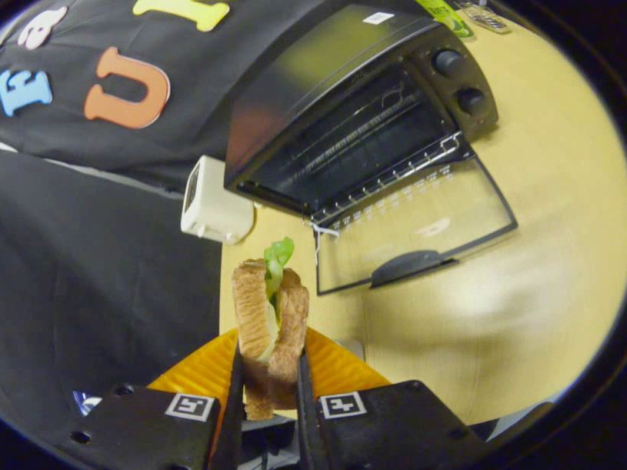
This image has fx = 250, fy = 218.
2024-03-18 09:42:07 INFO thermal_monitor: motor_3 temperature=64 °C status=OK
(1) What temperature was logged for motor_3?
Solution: 64 °C
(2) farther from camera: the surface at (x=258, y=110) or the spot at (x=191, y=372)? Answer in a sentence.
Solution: The surface at (x=258, y=110), it's more distant.
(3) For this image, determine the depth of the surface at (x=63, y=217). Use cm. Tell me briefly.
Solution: Estimated at 53.0 centimeters.
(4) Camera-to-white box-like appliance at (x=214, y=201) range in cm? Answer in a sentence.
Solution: I'd say 48.1 centimeters.
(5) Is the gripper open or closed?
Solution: It is closed around a sandwich.
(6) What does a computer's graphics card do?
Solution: It processes and renders images for display on a screen.
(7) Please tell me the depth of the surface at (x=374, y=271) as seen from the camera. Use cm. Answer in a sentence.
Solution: The surface at (x=374, y=271) sits about 31.8 centimeters away.
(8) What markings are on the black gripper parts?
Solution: Black and white square markers
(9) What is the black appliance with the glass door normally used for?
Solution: Toasting or baking food
